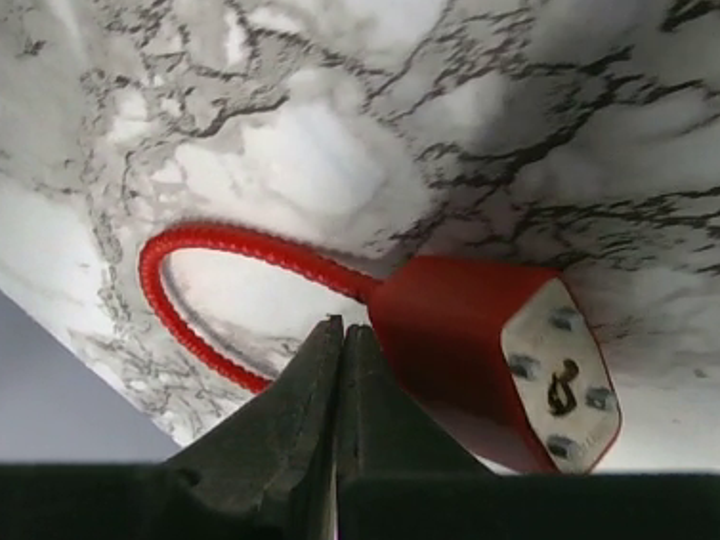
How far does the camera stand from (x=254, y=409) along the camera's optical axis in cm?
9.8

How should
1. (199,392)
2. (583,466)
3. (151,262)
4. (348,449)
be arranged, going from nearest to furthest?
(348,449)
(583,466)
(151,262)
(199,392)

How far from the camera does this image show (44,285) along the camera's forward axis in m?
0.294

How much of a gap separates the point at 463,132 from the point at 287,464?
0.053 m

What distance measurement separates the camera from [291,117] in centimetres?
12.8

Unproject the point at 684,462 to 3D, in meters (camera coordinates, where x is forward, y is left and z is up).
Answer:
(0.131, -0.057, -0.034)

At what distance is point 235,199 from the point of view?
159 millimetres

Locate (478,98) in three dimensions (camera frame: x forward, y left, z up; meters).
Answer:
(0.100, -0.016, 0.023)

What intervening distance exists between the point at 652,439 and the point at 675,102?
7.1cm

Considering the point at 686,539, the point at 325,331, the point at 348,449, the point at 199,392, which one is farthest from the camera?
the point at 199,392

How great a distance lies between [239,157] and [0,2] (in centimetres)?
6.5

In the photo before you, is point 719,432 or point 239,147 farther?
point 239,147

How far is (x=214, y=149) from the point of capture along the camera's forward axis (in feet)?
0.491

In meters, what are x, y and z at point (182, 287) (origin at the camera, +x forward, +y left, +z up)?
(0.211, 0.050, -0.005)

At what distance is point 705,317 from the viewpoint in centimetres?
10.4

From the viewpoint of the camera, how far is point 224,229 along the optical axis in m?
0.170

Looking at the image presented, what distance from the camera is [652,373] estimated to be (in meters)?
0.119

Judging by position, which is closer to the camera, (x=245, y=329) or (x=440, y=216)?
(x=440, y=216)

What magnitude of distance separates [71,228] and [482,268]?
0.503 feet

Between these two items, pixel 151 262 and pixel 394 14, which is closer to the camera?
pixel 394 14

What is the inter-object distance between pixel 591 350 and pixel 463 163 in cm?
3.6

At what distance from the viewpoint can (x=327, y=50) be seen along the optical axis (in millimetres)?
111
